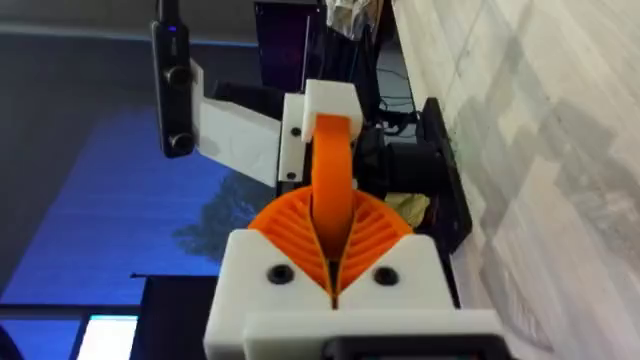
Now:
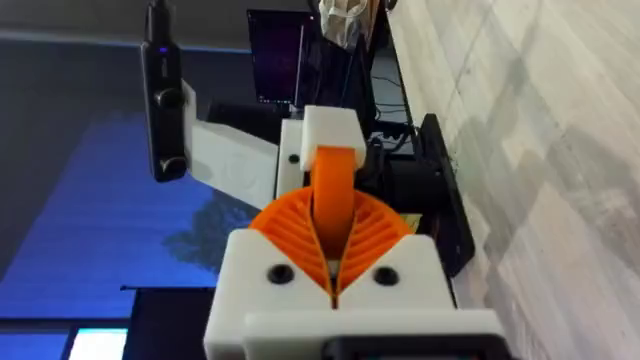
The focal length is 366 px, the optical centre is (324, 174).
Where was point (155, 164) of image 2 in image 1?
[164, 140]
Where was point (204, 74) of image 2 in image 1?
[212, 67]
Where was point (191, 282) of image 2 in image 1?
[201, 271]
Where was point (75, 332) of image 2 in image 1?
[87, 318]
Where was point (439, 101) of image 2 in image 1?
[440, 84]
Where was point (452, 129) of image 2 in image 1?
[452, 111]
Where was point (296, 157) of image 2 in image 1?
[298, 130]
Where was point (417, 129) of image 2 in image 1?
[419, 113]
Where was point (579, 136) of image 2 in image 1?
[568, 108]
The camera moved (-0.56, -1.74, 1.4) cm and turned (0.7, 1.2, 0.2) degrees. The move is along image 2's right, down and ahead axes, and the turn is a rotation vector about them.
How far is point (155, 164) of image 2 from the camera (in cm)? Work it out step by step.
In image 1: (164, 140)
Lens distortion: small
Corrected for the turn = (164, 140) rotated by (-0.7, -1.2, -0.2) degrees = (155, 145)
Shift in y = 145 - 164 = -19 px
Pixels from centre = 145 - 174 = -29 px
Depth = (focal length * move down - pixels from centre * move ahead) / shift = (366 * (-1.74) - (-29) * 1.4) / (-19) = (-636.84 - (-40.6)) / (-19) = -596.24 / (-19) = 31.4 cm
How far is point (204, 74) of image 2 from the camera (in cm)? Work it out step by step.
In image 1: (212, 67)
Lens distortion: small
Corrected for the turn = (212, 67) rotated by (-0.7, -1.2, -0.2) degrees = (204, 72)
Shift in y = 72 - 74 = -2 px, too small to triangulate
Depth: about 302.4 cm
